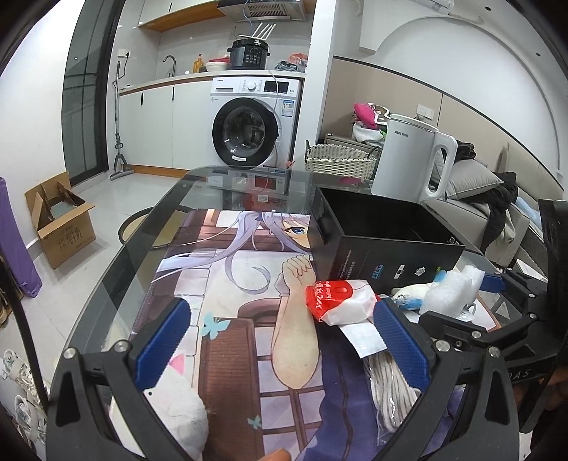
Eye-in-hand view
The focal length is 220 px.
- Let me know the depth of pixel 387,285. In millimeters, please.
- 208 mm
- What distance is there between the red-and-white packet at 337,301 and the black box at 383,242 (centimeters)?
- 7 cm
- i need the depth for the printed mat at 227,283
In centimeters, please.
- 22 cm
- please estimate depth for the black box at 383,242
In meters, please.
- 0.18 m
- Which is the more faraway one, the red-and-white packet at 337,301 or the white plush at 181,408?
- the red-and-white packet
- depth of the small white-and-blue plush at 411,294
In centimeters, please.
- 16 cm
